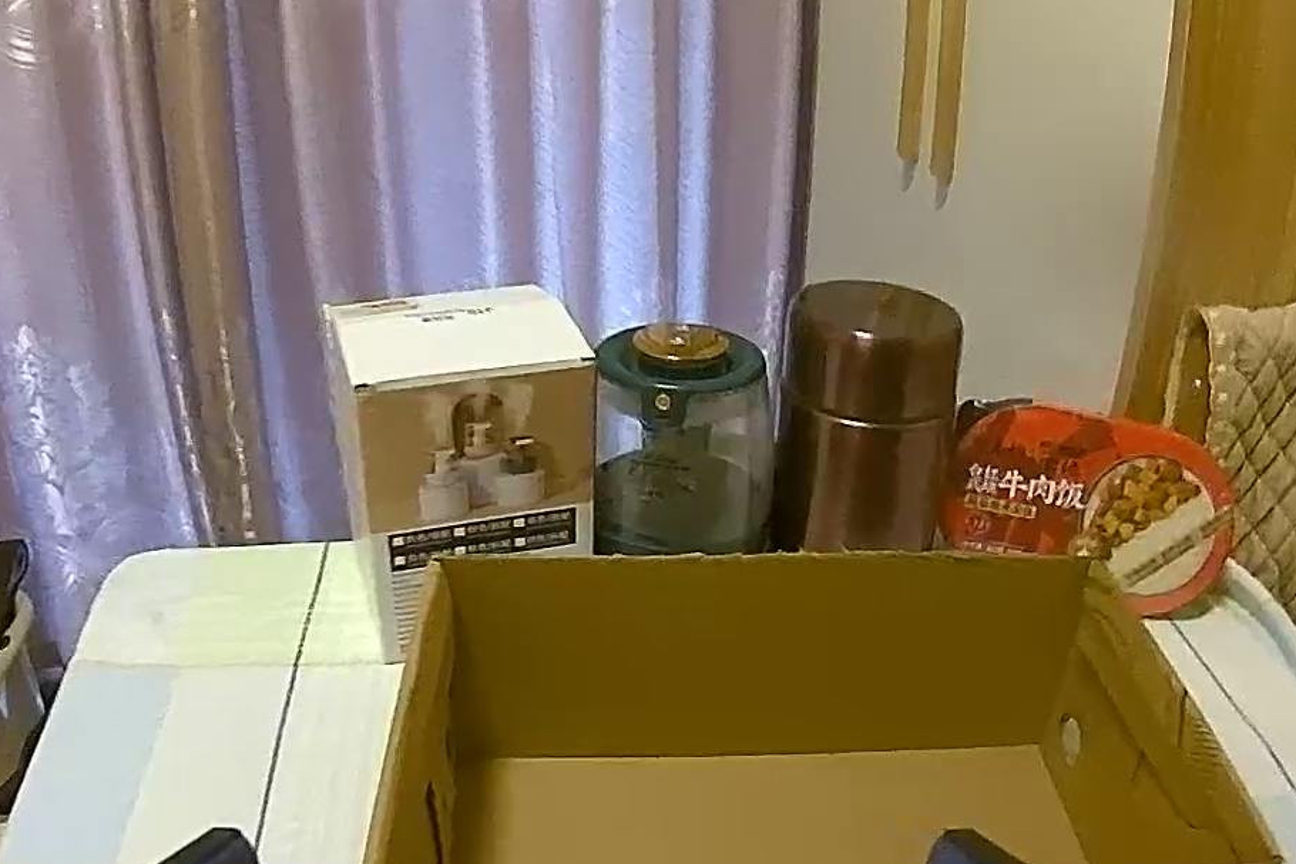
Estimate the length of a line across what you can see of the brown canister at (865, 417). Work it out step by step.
True span ≈ 10.5 cm
Edges: (781, 411), (951, 424)
Apparent span = √((951 - 781)² + (424 - 411)²) = 170 px
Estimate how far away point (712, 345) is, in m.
0.610
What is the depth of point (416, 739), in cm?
40.6
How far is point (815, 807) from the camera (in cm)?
52.8
